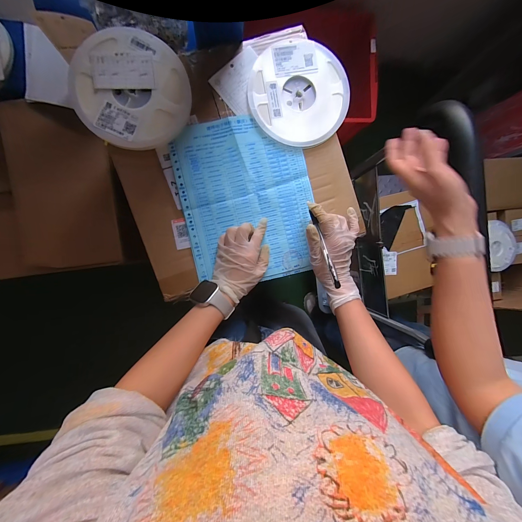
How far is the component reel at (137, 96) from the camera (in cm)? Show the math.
Endpoints: (68, 86), (190, 86)
Actual span: about 19.2 cm
Span in pixels = 190 - 68 = 122 px
Focal length: about 240 px
Distance from the camera = focal length * actual span / span in pixels = 240 * 19.2 / 122 = 37.8 cm
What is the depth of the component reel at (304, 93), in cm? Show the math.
Endpoints: (298, 38), (298, 147)
Actual span: about 18.8 cm
Span in pixels = 147 - 38 = 109 px
Distance from the camera = focal length * actual span / span in pixels = 240 * 18.8 / 109 = 41.4 cm
